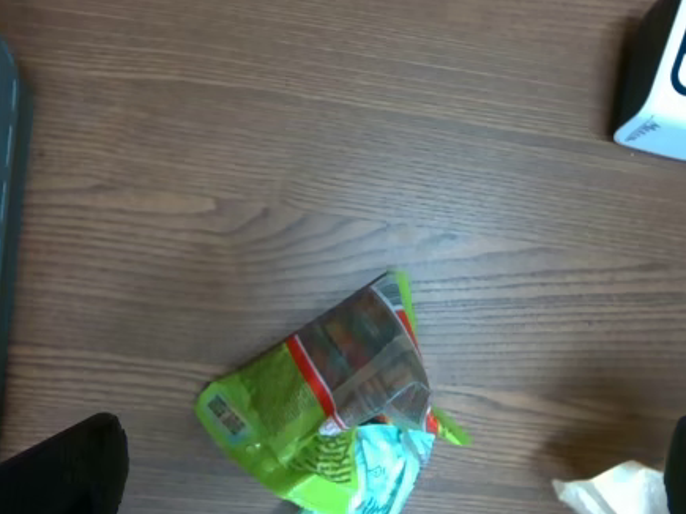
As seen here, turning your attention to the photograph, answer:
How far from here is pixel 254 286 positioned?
1.291ft

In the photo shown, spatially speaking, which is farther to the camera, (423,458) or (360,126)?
(360,126)

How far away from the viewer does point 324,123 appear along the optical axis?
0.406 m

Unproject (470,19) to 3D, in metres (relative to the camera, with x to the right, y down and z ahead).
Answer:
(0.106, -0.197, 0.419)

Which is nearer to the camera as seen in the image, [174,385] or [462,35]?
[174,385]

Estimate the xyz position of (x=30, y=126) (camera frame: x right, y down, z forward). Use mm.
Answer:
(-227, -95, 395)

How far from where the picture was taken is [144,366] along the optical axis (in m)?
0.385

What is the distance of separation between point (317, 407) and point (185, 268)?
146 mm

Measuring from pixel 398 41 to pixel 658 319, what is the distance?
31.6cm

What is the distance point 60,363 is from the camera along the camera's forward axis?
38.3 cm

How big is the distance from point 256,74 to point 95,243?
0.175 m

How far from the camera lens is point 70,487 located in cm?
8.1

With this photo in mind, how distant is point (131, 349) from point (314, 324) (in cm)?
13.4

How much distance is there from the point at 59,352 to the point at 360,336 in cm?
21.8

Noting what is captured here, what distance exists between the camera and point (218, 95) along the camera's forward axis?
404 mm

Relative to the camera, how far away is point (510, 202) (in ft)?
1.338

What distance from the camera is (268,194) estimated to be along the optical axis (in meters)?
0.399

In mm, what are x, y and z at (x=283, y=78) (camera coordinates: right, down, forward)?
(-46, -140, 408)

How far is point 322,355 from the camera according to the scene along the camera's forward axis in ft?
1.175

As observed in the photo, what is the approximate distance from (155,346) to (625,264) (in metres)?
0.378

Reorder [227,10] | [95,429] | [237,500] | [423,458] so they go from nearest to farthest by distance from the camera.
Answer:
1. [95,429]
2. [423,458]
3. [237,500]
4. [227,10]

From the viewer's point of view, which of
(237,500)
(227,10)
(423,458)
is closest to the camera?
(423,458)

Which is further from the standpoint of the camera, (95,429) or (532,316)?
(532,316)
